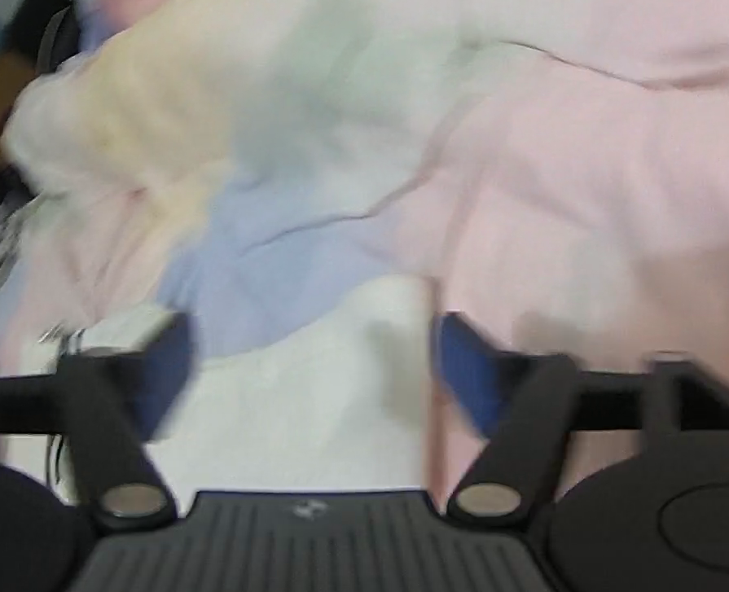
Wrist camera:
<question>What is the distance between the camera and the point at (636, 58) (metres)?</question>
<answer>approx. 0.219 metres</answer>
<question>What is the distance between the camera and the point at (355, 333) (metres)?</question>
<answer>approx. 0.298 metres</answer>
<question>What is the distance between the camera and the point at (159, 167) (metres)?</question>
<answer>approx. 0.485 metres</answer>
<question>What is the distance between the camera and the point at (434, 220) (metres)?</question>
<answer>approx. 0.284 metres</answer>
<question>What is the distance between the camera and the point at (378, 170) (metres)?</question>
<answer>approx. 0.312 metres</answer>
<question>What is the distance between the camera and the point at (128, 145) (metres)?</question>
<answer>approx. 0.489 metres</answer>
